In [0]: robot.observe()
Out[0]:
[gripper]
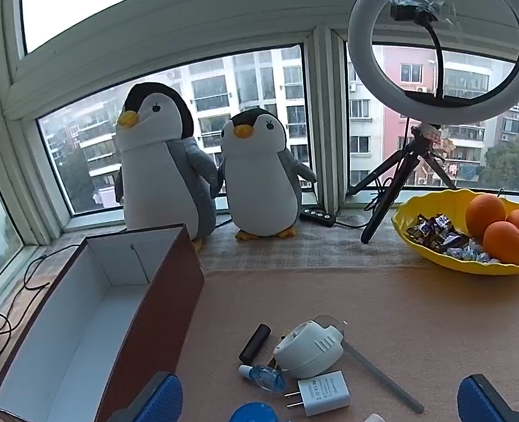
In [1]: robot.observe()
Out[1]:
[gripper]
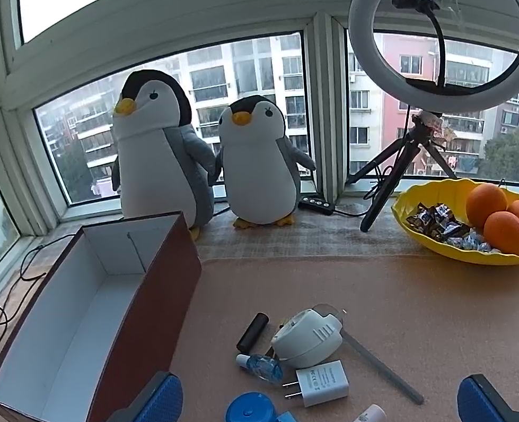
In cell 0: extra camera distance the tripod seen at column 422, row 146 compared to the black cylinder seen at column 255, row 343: 103 mm
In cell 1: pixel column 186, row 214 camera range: 559 mm
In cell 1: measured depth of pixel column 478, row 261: 362 mm
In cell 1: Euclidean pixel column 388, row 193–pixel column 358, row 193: 112 mm
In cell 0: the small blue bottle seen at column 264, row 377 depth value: 304 mm
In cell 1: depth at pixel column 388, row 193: 485 mm
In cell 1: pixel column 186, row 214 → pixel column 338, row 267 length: 273 mm
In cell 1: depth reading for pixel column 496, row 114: 498 mm
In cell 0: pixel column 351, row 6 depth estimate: 410 mm
